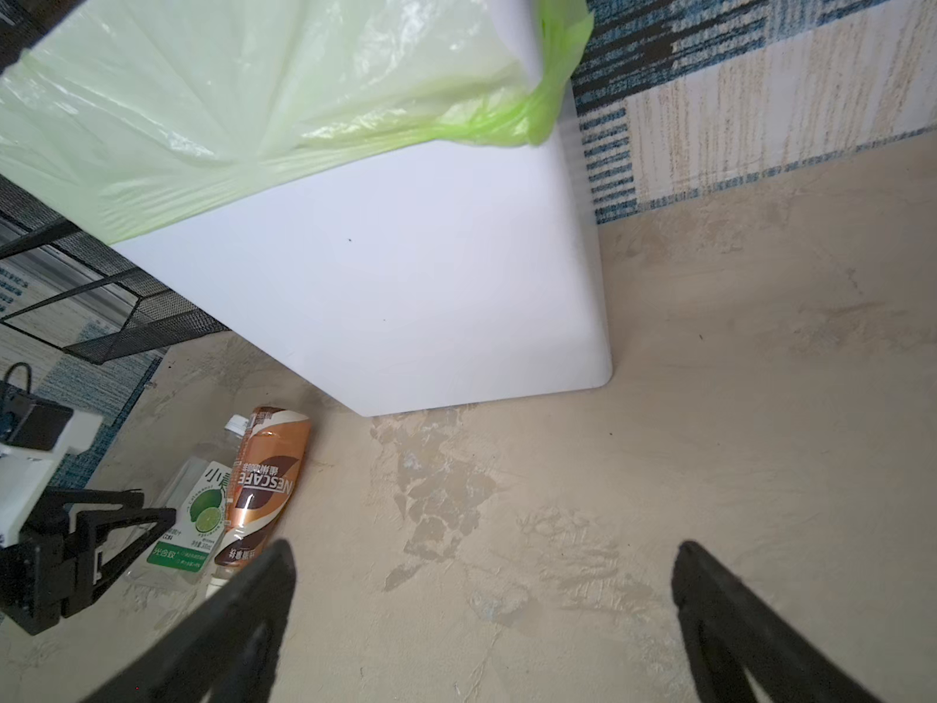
How far do I shift left or right to line up with the pale green bag located at (169, 106)? 129 millimeters left
How far ahead along the tool axis is the pale green bag located at (169, 106) from the TCP? 129 millimeters
up/down in my cam frame to face the pale green bag located at (169, 106) Up
